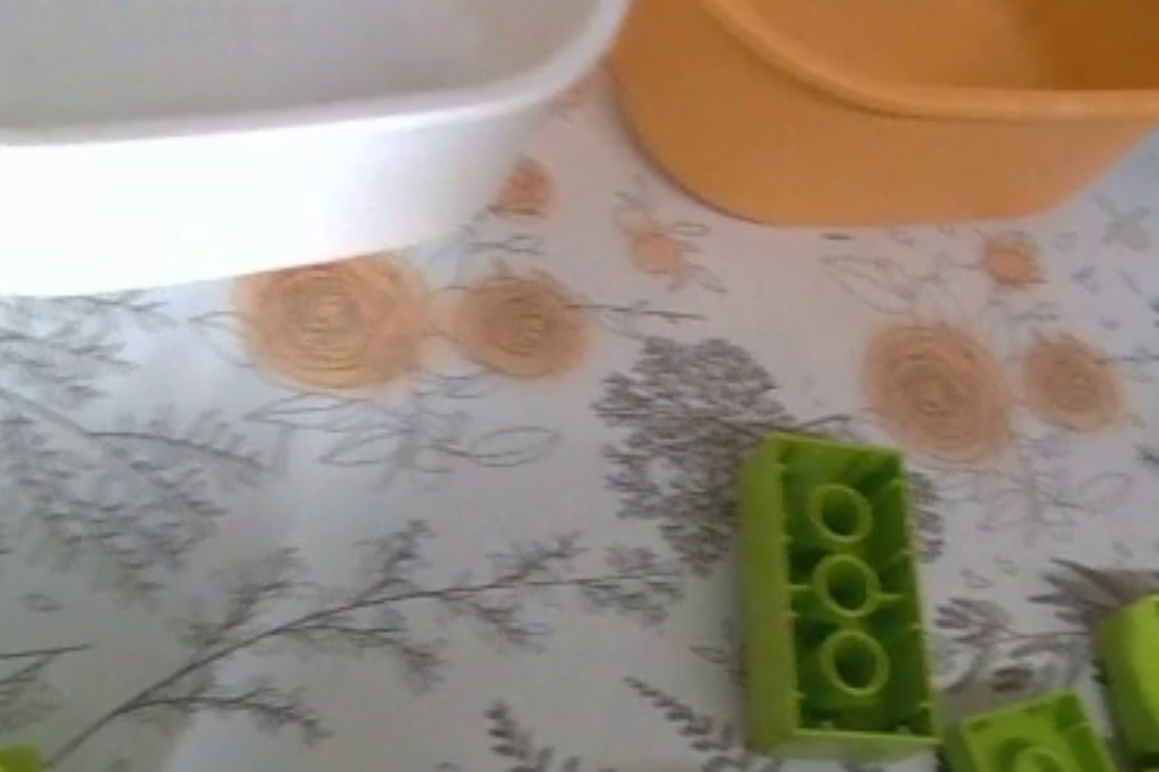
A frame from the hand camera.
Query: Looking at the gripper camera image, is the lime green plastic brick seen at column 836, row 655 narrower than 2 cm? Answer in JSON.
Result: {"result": false}
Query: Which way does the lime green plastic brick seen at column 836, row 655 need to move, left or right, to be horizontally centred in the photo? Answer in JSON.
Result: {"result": "left"}
